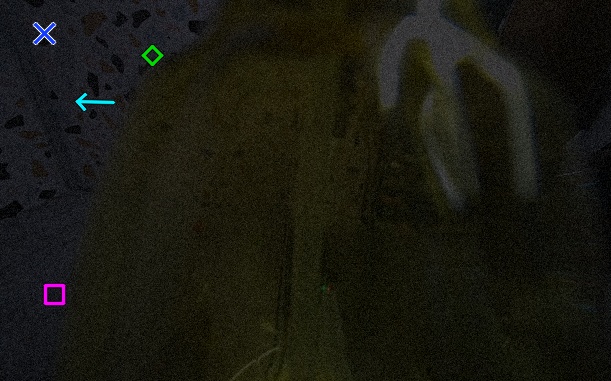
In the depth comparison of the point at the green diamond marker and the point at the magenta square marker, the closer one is the point at the magenta square marker.
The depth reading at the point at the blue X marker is 0.58 meters.
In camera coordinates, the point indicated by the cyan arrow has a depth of 0.65 meters.
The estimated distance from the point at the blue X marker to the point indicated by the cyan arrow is 0.15 meters.
